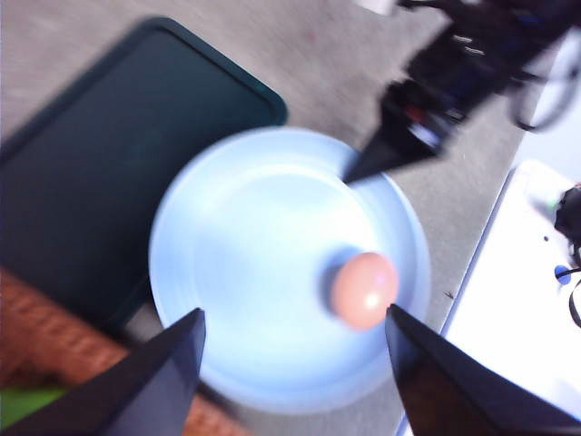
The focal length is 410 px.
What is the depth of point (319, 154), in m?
0.34
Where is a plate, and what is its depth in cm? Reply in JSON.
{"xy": [259, 222], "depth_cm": 32.7}
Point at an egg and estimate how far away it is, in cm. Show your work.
Position in the image: (366, 283)
Edge pixels: (345, 322), (384, 256)
Size in pixels = √((384 - 345)² + (322 - 256)²) = 77 px
Actual size ≈ 5.4 cm
Distance = focal length × actual size / size in pixels = 410 × 5.4 / 77 = 28.8 cm
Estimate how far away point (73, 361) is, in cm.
25.8
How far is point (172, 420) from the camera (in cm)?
9.7
